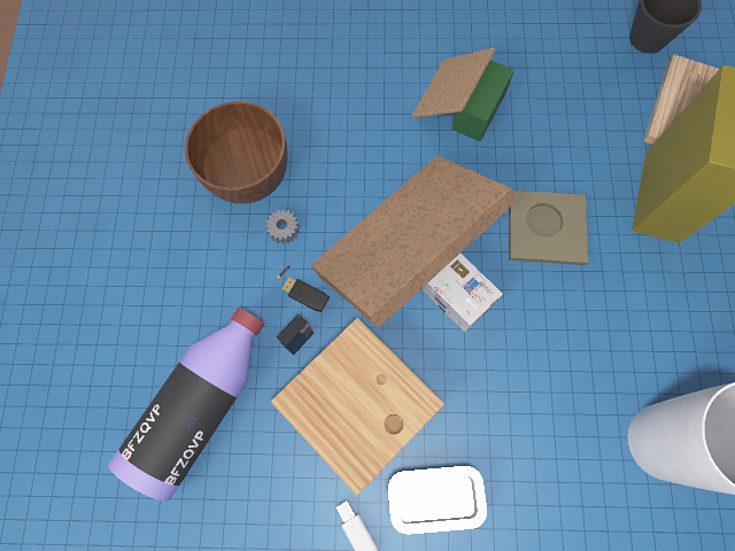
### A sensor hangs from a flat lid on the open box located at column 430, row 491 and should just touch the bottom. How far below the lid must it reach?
18 millimeters

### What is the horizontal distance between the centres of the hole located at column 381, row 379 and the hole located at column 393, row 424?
40 millimeters

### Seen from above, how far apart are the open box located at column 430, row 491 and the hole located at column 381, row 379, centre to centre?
113 millimeters

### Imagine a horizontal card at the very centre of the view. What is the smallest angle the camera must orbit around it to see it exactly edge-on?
73°

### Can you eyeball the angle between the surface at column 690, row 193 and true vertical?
0°

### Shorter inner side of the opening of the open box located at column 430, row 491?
36 millimeters

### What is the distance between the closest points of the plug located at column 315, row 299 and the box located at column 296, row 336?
17 millimeters

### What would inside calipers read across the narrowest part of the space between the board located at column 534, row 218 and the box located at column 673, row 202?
48 millimeters

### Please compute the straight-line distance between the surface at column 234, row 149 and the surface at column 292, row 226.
119 millimeters

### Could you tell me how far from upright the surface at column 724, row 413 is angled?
3°

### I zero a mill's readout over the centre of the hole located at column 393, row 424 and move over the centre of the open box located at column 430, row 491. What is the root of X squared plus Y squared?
74 millimeters

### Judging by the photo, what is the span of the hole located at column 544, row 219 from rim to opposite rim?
38 millimeters

